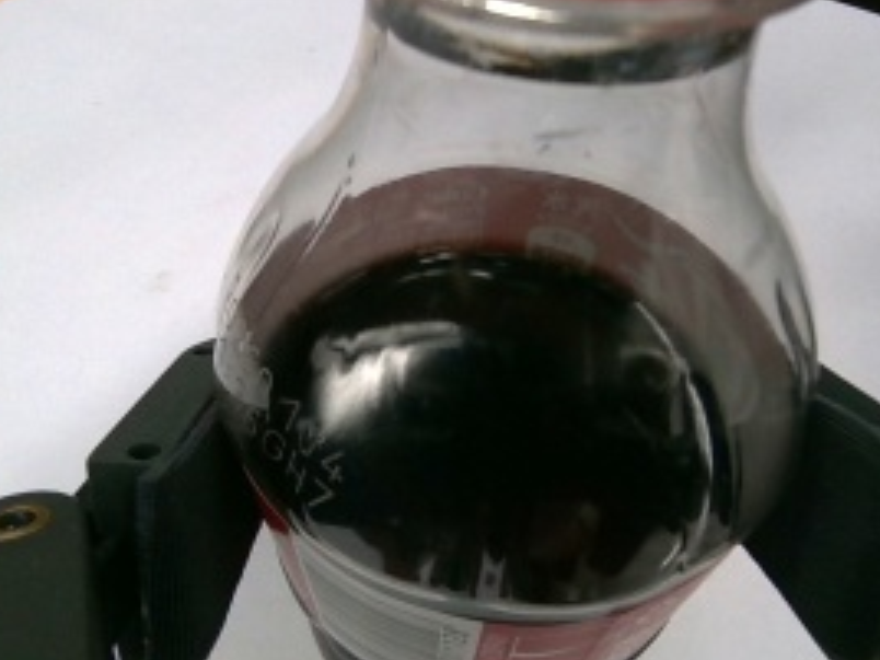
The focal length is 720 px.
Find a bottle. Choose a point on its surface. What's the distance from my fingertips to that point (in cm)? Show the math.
Where the fingertips would meet: pixel (500, 387), depth: about 11.2 cm
Bottle: pixel (517, 366), depth: about 6.8 cm
Ahead = object depth - fingertip depth = 6.8 - 11.2 = -4.4 cm
Right of the fingertips: about -0.2 cm
Down from the fingertips: about -0.3 cm
Straight-line distance = sqrt(ahead^2 + right^2 + down^2) = sqrt((-4.4)^2 + (-0.2)^2 + (-0.3)^2) = 4.4 cm
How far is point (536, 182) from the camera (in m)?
0.065
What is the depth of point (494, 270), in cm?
6.8
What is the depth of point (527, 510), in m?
0.070
